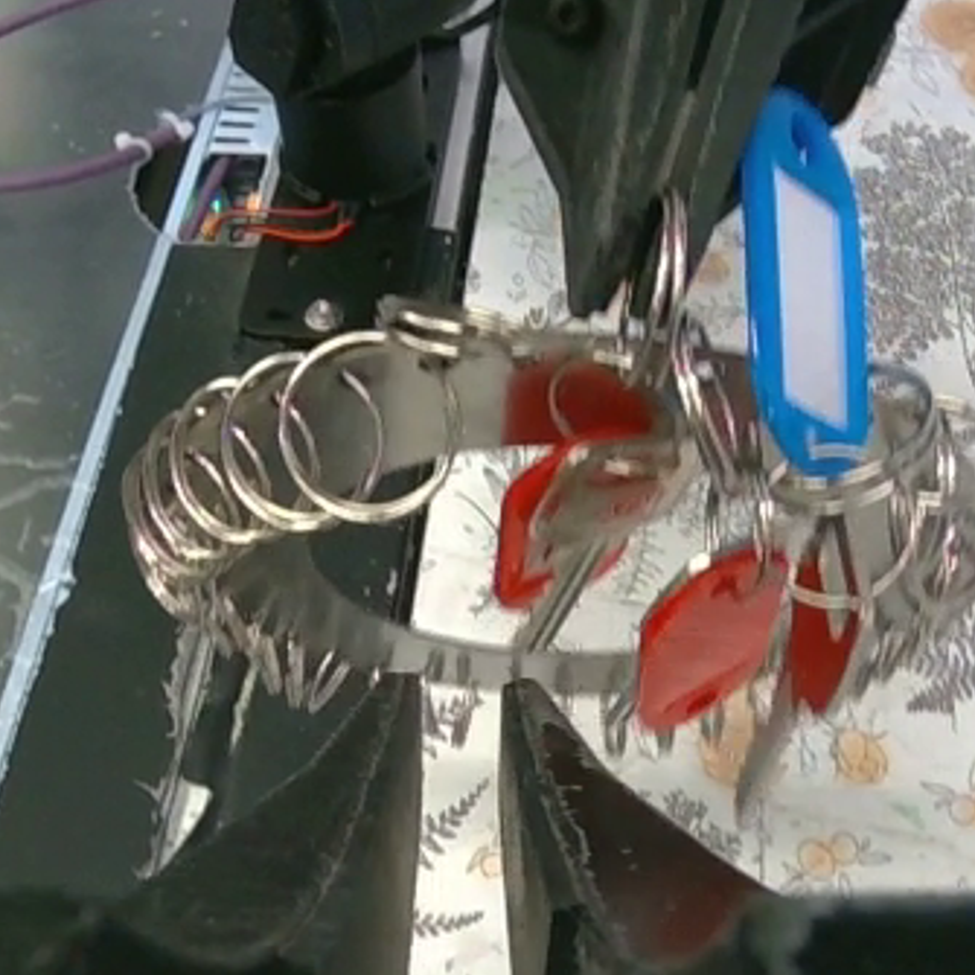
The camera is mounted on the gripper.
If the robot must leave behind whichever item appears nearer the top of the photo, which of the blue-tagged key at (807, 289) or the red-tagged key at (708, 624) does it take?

The red-tagged key.

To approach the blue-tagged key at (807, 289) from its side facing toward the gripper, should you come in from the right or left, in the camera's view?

Left.

